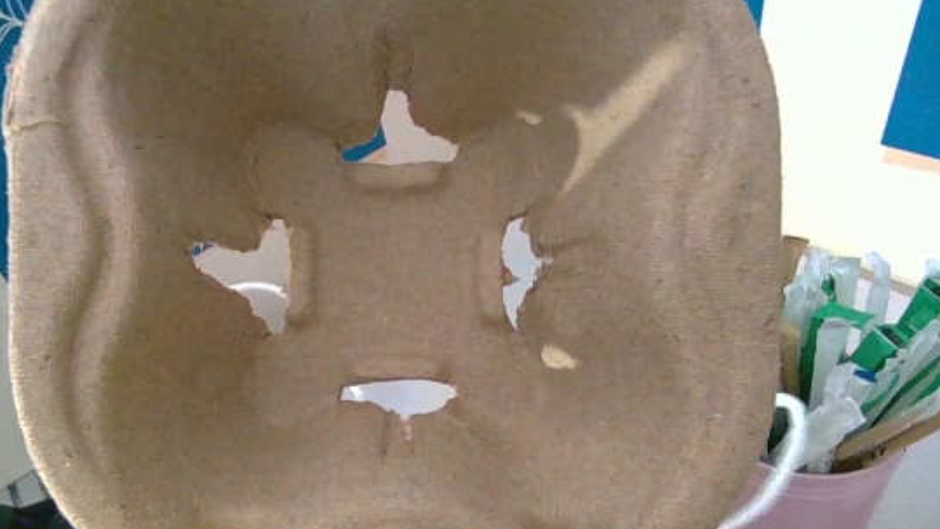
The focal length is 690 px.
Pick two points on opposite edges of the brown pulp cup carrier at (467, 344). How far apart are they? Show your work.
Real span ≈ 10.3 cm
Edge pixels: (11, 344), (777, 344)
Span in the image = 777 − 11 = 766 px
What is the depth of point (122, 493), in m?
0.09
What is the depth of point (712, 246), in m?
0.09
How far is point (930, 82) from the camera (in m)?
0.53
